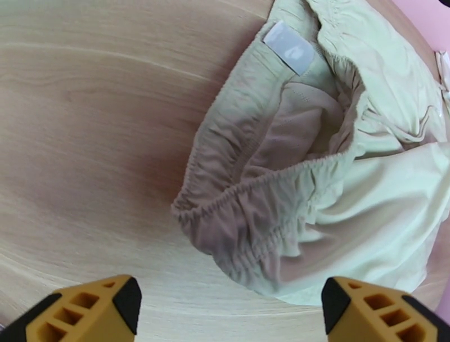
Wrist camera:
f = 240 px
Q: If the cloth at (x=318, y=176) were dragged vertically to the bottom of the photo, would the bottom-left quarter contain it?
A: no
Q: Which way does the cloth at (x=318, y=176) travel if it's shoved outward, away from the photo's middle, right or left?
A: right
